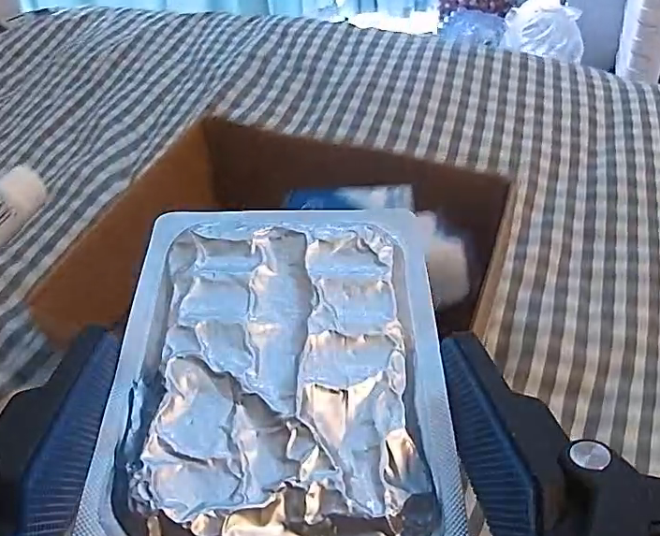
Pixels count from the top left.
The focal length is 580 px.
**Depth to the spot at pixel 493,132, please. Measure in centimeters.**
50.1

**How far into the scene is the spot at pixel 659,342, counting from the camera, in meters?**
0.354

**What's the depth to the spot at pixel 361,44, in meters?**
0.603

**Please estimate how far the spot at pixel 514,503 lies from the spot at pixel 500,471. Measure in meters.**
0.007

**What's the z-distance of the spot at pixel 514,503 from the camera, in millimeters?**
80

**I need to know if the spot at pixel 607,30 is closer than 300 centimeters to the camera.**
yes

